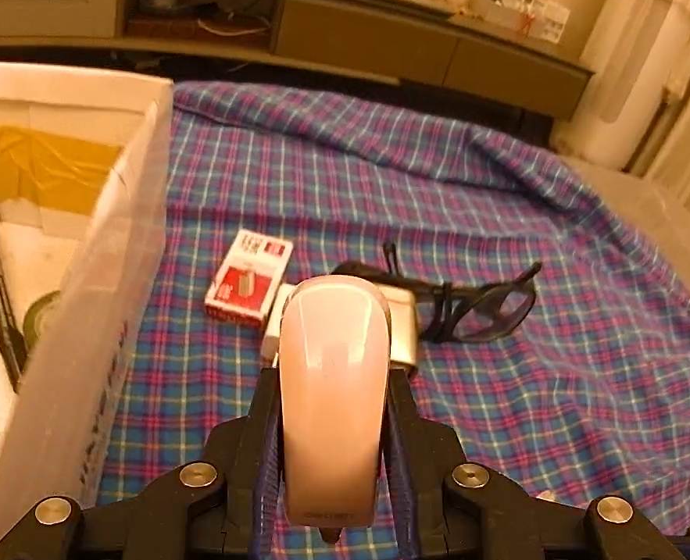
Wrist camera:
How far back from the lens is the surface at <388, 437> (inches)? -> It's about 4.0 in away.
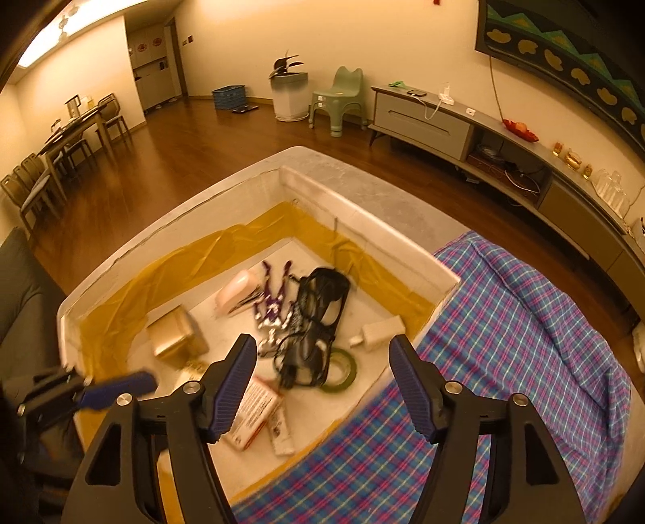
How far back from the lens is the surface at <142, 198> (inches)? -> It's about 51.0 in away.
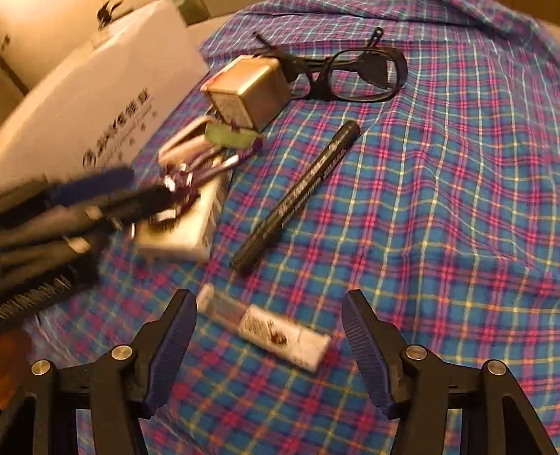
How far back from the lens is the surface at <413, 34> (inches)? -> It's about 10.5 in away.
